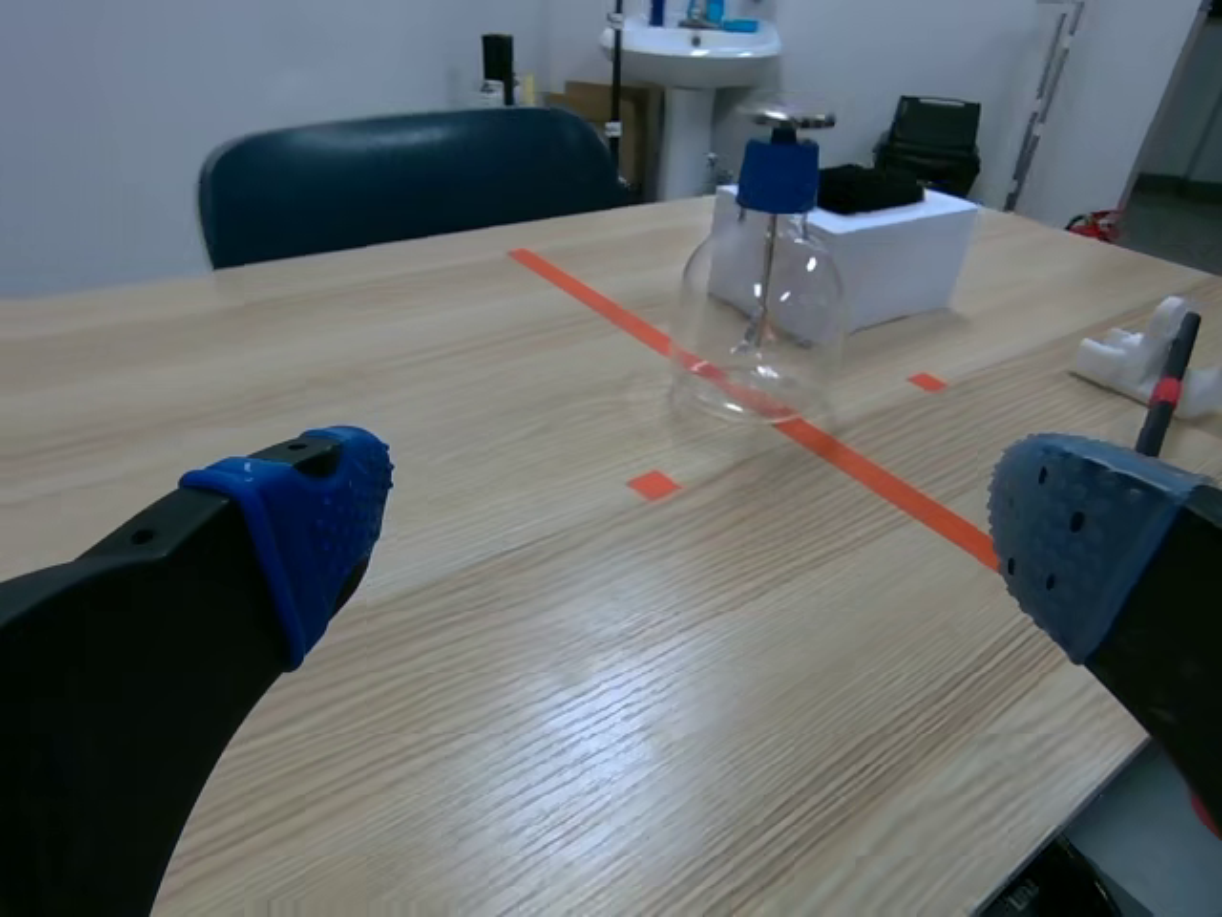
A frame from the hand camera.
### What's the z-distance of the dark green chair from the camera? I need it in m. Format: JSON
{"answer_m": 0.645}

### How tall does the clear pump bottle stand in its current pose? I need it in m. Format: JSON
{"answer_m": 0.137}

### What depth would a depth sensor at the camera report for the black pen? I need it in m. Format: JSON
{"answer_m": 0.410}

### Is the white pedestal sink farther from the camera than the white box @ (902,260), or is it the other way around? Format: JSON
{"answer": "white pedestal sink"}

